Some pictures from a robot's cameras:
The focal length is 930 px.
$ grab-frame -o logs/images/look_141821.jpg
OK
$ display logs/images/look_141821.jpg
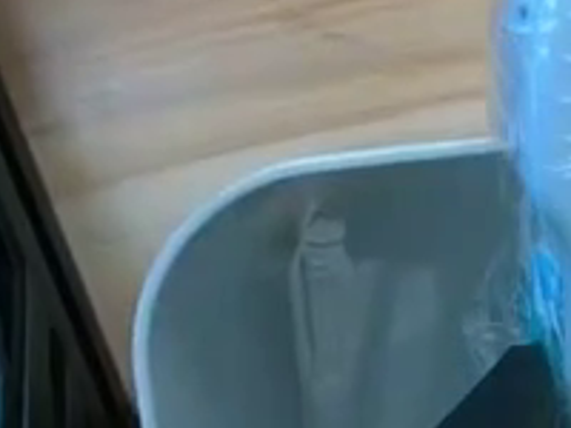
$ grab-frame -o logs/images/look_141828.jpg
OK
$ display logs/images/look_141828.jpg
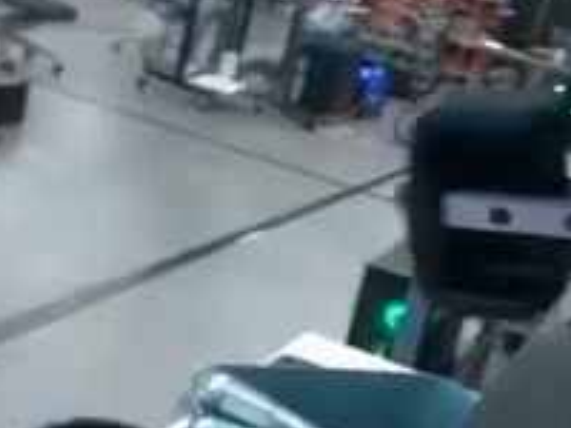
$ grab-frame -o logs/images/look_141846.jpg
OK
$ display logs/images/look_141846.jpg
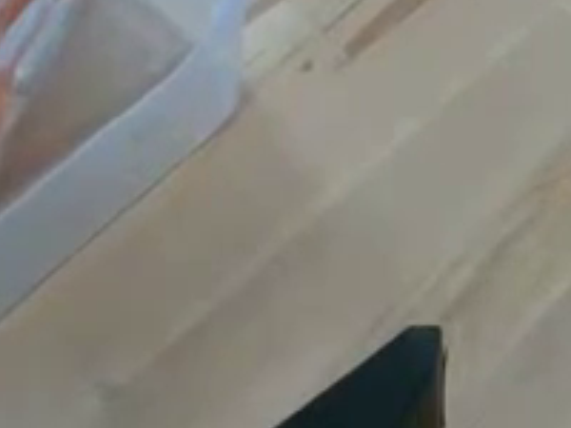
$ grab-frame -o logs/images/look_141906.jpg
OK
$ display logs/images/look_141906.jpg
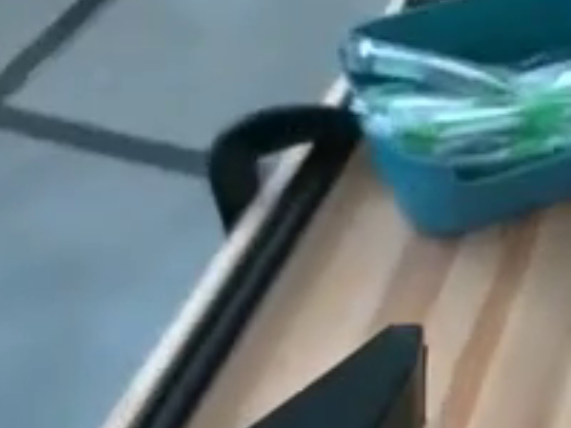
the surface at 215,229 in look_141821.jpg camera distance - 12.2 centimeters
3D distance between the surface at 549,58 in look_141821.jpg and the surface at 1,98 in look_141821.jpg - 14.1 centimeters
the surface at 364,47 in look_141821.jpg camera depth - 19.3 centimeters
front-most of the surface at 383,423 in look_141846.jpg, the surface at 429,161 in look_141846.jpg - the surface at 383,423 in look_141846.jpg
